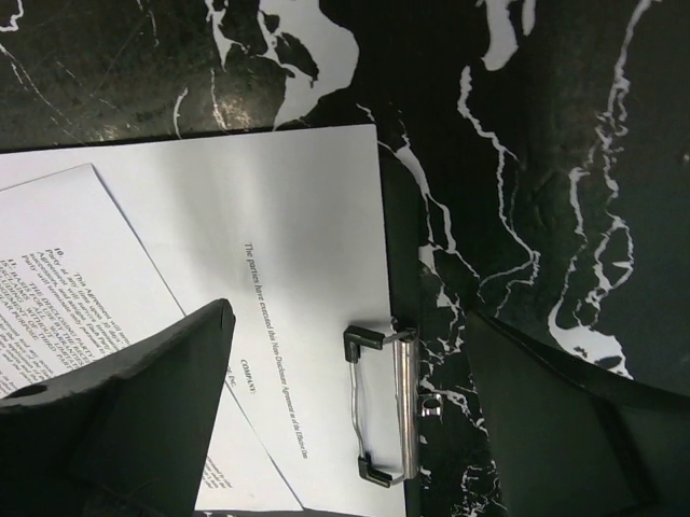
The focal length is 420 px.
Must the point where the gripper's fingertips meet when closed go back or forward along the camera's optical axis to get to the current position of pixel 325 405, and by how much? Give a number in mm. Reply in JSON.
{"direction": "forward", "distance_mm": 43}

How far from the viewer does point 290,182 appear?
0.449ft

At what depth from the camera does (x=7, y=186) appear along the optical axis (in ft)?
0.501

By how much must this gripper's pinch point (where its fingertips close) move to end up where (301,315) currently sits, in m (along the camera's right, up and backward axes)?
(-0.017, -0.001, -0.016)

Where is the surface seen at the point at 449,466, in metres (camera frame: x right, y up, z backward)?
(0.048, -0.099, -0.204)

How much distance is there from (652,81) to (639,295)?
6.9 cm

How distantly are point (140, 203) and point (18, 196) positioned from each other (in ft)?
0.160

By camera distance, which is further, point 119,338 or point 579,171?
point 119,338

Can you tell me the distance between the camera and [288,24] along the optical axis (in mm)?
113

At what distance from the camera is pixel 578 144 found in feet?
0.388

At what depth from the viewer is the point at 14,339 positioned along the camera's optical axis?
198mm

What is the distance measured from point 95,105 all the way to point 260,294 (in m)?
0.083

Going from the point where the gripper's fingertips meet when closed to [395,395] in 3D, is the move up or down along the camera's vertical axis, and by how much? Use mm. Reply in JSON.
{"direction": "down", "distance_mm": 38}

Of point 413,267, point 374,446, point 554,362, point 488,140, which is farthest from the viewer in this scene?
point 374,446

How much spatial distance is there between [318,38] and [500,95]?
0.052 m

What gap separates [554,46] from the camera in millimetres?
107

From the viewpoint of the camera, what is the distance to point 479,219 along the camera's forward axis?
134mm

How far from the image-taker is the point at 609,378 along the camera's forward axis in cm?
8.3

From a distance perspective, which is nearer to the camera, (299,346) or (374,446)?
(299,346)

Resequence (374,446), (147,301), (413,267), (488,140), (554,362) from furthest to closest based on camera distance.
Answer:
(374,446)
(147,301)
(413,267)
(488,140)
(554,362)

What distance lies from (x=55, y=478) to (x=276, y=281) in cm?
10.1

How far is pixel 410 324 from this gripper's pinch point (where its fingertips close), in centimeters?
2.8

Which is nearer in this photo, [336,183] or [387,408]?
[336,183]

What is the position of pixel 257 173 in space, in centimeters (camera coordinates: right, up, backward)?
(-3.0, 2.9, -13.7)

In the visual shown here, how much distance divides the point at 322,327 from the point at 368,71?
0.095 m

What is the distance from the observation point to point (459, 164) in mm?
126

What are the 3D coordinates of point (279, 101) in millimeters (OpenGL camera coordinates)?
(-20, 48, -124)
